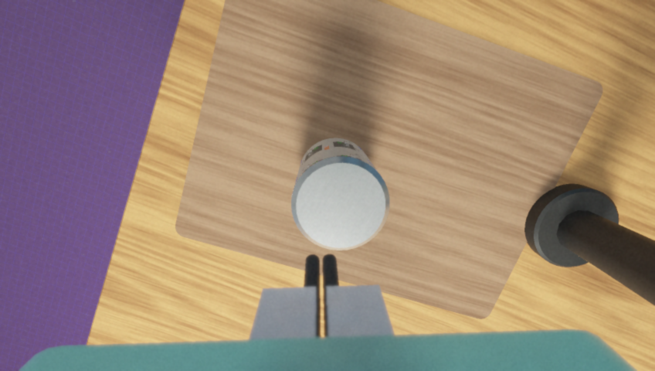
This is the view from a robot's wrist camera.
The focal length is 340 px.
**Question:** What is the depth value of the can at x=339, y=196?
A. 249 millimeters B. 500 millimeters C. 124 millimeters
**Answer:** A. 249 millimeters

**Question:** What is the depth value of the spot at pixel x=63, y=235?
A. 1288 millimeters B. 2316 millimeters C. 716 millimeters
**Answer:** A. 1288 millimeters

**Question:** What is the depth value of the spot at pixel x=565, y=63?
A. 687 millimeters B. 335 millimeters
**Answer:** B. 335 millimeters

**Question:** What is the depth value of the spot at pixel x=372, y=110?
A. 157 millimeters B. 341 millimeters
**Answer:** B. 341 millimeters

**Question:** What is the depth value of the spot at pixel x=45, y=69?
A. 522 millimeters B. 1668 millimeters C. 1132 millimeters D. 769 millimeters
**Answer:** C. 1132 millimeters

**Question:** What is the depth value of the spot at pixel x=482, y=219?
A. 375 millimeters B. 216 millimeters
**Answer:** A. 375 millimeters

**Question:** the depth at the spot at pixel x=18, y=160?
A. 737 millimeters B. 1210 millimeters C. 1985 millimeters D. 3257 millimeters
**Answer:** B. 1210 millimeters

